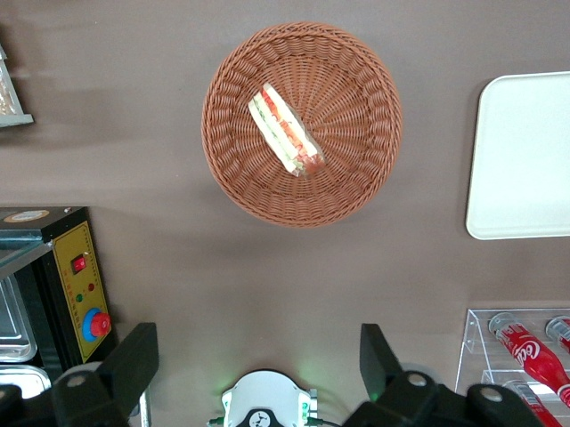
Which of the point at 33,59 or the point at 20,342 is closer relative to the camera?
the point at 33,59

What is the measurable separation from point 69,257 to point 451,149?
646 millimetres

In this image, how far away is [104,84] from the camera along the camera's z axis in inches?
21.46

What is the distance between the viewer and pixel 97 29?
520 mm

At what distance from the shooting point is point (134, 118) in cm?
56.1

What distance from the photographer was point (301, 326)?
681mm

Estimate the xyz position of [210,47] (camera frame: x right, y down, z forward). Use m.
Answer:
(-0.117, -0.259, 0.522)

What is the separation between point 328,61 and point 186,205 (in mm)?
331

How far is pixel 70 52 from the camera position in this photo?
1.745 ft

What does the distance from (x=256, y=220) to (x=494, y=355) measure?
54.0 centimetres

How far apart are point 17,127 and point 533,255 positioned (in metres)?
0.92

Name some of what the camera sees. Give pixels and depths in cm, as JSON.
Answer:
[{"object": "tray", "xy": [524, 150], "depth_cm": 55.3}, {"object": "sandwich", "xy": [285, 130], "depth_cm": 46.2}, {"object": "basket", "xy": [356, 178], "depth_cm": 55.4}]

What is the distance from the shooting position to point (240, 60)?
1.567 feet

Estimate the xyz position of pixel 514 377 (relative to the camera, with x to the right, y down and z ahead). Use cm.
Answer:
(41.5, 29.2, 62.8)

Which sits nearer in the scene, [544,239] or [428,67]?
[428,67]

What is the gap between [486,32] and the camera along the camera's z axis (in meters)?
0.50

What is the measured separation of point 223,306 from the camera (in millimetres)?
673
